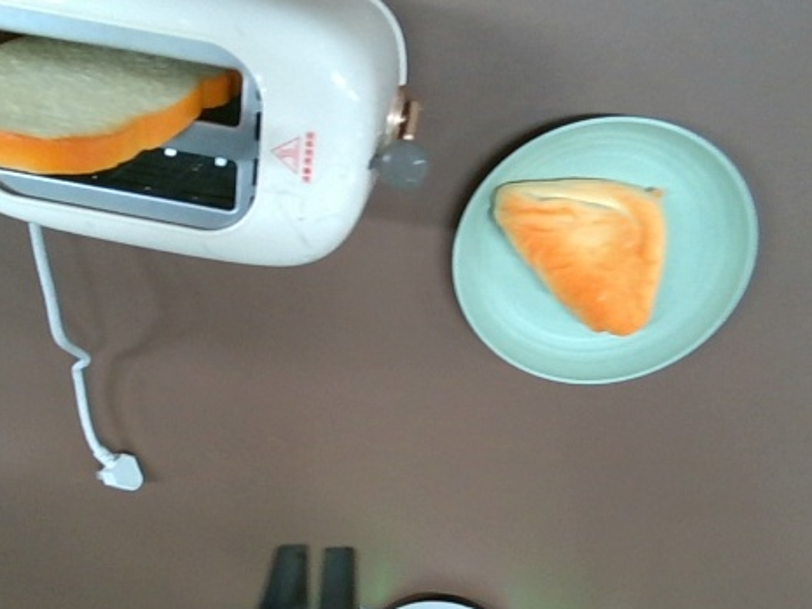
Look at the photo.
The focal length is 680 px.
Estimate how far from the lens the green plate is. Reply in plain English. The camera's distance to the green plate comes out to 505 mm.
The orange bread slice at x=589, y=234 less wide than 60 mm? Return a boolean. false
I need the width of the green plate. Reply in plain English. The green plate has a width of 201 mm.
